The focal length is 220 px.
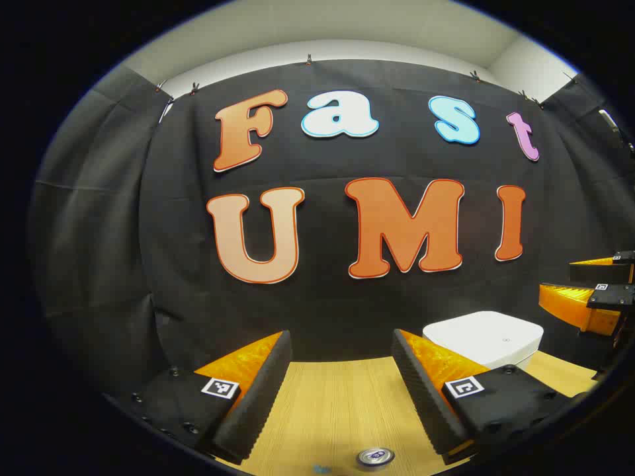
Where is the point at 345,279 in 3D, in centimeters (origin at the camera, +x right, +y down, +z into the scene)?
(5.2, 9.0, 38.7)

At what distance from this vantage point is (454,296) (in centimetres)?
35.9

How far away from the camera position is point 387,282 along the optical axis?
379 millimetres

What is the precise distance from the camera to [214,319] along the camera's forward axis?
0.42 meters

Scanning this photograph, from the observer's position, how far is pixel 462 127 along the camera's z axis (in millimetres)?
336

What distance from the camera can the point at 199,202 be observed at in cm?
41.6

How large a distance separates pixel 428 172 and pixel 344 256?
0.817 ft

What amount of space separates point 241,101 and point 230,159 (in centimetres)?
19.5

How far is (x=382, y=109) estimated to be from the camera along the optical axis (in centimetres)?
36.1

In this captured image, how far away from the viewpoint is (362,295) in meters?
0.39

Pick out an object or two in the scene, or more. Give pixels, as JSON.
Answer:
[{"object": "pop can", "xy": [375, 456]}, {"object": "garbage bin", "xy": [485, 337]}]

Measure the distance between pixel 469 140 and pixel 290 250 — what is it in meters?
0.48

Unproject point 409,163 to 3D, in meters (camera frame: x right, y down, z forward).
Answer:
(0.174, -0.165, 0.356)

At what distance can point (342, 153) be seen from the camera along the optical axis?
0.37 m

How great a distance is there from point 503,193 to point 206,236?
682mm
